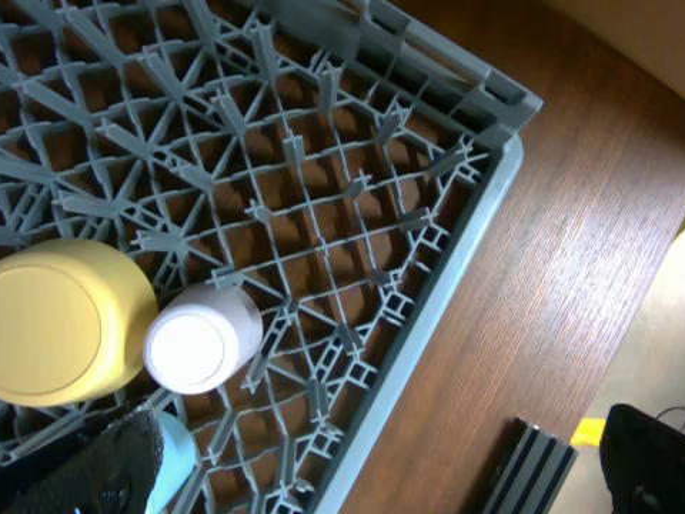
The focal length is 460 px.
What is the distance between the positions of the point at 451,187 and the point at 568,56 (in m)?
0.173

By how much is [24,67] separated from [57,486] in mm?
412

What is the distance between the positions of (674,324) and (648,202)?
1115mm

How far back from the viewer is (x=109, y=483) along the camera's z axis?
8.2 centimetres

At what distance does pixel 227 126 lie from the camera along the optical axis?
37.1 cm

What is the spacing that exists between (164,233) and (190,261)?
3.9cm

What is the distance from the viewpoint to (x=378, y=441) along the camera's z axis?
41.4 centimetres

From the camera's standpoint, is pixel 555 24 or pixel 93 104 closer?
pixel 93 104

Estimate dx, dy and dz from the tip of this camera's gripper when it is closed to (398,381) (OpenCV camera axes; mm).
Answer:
(41, 70, 293)

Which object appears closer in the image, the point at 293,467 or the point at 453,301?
the point at 293,467

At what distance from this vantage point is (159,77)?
0.338 metres

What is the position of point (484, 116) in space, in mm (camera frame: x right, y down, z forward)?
(114, -112, 362)

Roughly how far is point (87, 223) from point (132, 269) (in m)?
0.070

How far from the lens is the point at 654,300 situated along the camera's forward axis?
1.271m

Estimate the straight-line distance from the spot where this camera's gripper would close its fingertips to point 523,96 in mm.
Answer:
291

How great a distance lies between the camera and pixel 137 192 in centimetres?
38.5

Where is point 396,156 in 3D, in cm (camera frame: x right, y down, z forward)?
(4.8, -8.8, 40.2)

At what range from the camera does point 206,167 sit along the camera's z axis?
38.8cm

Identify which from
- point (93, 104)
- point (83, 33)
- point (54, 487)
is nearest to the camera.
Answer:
point (54, 487)

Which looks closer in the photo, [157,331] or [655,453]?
[655,453]

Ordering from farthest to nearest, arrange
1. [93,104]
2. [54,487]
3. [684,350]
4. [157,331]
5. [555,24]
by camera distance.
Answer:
[684,350] > [555,24] > [93,104] > [157,331] > [54,487]

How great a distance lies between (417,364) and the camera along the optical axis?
0.416m

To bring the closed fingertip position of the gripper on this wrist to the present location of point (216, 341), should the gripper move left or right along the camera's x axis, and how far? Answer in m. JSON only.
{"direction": "left", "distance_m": 0.085}

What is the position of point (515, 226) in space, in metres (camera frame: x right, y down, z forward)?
(0.161, -0.028, 0.419)

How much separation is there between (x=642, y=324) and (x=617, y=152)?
108.3 cm

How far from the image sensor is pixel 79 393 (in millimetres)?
308

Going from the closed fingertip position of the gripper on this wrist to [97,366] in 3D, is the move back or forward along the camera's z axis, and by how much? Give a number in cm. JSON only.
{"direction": "forward", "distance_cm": 21.1}
